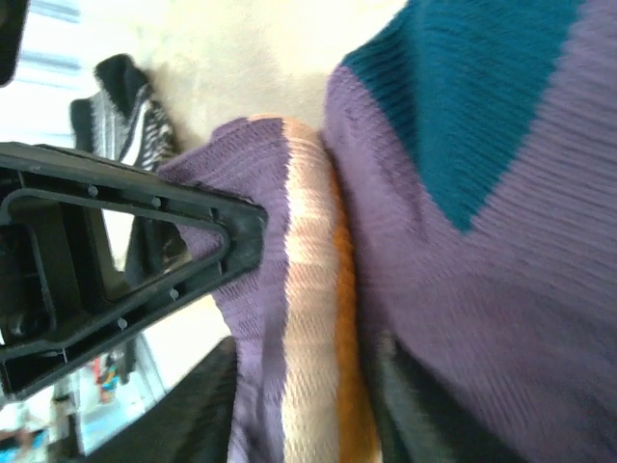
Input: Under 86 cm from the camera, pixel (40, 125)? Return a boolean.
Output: True
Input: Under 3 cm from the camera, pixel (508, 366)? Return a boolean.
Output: False
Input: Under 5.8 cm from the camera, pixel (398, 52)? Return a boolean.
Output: False
